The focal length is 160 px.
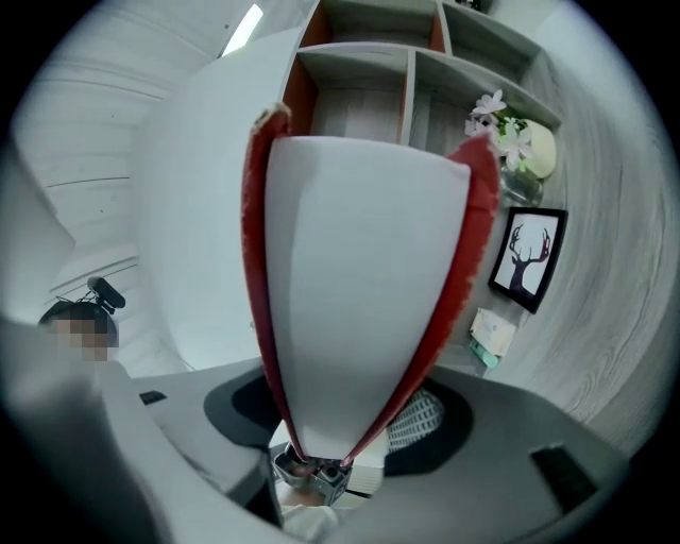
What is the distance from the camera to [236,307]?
56.2 centimetres

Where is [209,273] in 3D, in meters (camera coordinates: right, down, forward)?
(-0.523, 0.011, 0.537)

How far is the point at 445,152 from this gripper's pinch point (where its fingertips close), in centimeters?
42.9

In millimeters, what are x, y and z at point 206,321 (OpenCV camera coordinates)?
(-680, 257, 654)

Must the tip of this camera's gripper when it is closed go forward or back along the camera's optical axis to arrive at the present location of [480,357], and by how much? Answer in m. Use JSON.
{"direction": "forward", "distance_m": 0.166}

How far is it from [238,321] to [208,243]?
0.332 meters

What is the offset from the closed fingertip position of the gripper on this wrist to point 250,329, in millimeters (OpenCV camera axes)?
(-365, 191, 480)

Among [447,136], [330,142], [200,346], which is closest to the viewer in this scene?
[330,142]

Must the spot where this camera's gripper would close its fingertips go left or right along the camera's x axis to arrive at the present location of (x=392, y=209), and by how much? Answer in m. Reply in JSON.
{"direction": "right", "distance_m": 0.023}

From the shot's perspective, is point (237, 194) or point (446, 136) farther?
point (237, 194)

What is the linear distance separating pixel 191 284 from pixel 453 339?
1.044 metres

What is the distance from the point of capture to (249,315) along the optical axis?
560 millimetres

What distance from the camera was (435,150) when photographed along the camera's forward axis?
0.273 metres

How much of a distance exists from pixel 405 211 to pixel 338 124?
0.407m

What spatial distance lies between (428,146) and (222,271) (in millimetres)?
732

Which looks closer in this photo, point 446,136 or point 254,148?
point 254,148

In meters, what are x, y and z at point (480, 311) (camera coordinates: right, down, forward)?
(0.323, 0.095, 0.295)

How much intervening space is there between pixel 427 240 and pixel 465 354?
1.496ft

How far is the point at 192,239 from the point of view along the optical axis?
503 millimetres

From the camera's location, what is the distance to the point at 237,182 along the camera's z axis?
39.5 cm

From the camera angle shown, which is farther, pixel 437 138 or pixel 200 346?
pixel 200 346

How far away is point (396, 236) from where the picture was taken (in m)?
0.049

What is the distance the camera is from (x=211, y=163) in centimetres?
38.6

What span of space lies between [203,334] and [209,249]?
0.566 meters

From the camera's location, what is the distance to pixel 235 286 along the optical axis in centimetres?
52.6

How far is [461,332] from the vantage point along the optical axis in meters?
0.361

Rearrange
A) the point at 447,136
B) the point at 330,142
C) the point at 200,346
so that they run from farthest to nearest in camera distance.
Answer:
the point at 200,346 > the point at 447,136 > the point at 330,142
